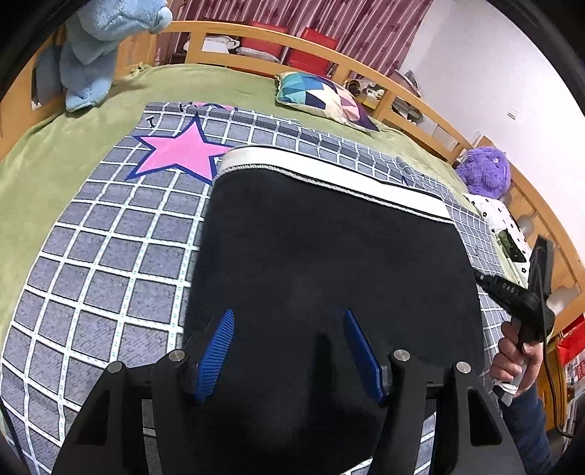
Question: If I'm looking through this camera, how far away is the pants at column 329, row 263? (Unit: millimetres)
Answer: 175 mm.

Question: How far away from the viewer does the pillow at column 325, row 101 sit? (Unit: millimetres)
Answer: 588 mm.

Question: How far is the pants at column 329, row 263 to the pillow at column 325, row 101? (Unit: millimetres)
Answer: 649 mm.

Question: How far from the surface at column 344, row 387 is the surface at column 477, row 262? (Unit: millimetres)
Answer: 543 mm.

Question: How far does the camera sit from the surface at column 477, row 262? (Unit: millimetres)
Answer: 425 mm.

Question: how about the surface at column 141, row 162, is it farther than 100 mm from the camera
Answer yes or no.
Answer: Yes.

